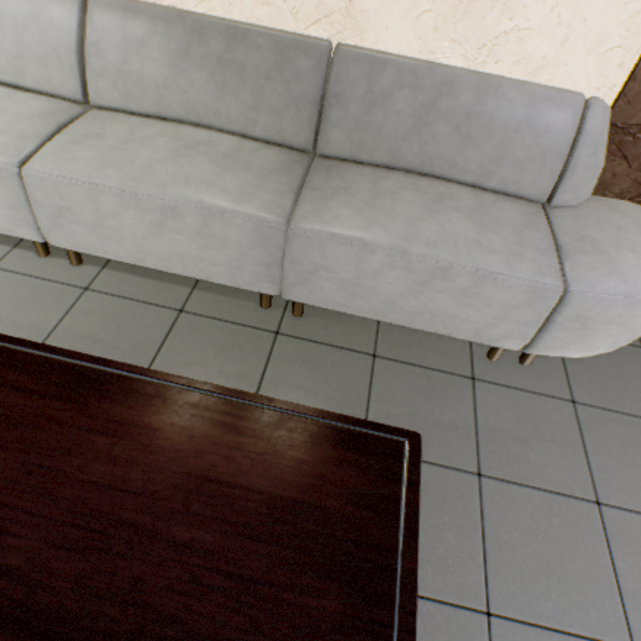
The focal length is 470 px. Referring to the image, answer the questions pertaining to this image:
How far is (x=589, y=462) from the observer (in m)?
2.11

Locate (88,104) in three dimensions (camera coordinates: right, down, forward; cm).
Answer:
(-124, -116, 244)

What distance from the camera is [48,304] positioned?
2.28 m

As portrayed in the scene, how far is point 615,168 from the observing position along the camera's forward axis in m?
2.42

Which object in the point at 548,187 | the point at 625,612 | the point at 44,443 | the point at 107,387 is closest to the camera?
the point at 44,443

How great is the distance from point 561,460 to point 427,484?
0.65m

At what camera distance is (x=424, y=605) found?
1.65 m

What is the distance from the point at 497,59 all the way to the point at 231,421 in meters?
2.05

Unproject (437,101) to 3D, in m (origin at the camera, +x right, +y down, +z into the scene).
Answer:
(0.55, -1.04, 2.15)

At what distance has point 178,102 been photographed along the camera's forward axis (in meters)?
2.29

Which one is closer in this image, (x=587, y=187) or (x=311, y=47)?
(x=311, y=47)

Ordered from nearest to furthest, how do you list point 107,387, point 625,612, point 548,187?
point 107,387
point 625,612
point 548,187

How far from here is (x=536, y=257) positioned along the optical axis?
80.5 inches

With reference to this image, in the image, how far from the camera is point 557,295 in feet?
6.55

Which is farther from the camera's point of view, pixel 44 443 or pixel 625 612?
pixel 625 612

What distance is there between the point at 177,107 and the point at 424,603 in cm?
240

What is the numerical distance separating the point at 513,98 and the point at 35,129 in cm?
226

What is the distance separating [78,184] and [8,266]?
742mm

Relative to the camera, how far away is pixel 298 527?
4.08ft

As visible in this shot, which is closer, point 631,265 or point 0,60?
point 631,265

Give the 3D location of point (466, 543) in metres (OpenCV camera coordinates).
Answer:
(0.55, 0.83, 1.81)

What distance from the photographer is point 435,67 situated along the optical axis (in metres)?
2.12

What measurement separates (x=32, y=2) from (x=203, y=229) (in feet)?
4.71
